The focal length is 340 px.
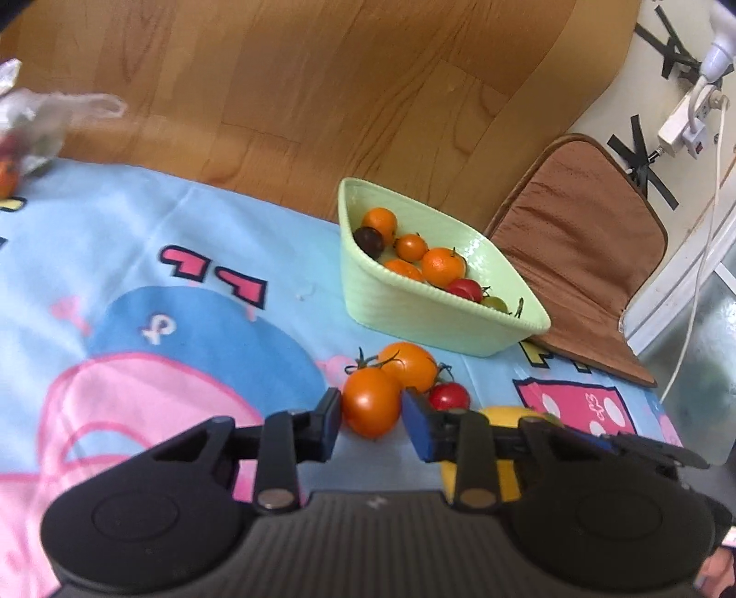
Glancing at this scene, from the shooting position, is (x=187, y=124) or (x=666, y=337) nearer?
(x=187, y=124)

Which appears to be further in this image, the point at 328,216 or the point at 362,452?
the point at 328,216

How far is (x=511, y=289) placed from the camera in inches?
11.38

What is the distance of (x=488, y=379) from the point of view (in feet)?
0.79

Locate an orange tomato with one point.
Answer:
(370, 403)

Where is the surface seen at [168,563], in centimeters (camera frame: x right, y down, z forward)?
(-3.3, 3.9, 3.6)

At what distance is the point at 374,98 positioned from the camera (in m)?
0.28

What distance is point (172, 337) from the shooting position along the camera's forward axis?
0.15 metres

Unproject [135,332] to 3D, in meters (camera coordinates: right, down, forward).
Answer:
(-0.120, 0.008, 0.141)

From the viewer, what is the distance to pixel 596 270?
0.45m

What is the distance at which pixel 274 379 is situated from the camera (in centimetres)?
16.4

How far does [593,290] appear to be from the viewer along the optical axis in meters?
0.47

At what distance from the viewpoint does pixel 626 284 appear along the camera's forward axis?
48.3cm

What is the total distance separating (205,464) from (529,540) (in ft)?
0.22

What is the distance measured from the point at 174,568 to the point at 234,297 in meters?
0.17

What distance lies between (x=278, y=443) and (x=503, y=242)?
38.5 cm

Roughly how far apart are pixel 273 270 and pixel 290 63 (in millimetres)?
205

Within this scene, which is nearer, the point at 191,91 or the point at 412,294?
the point at 412,294
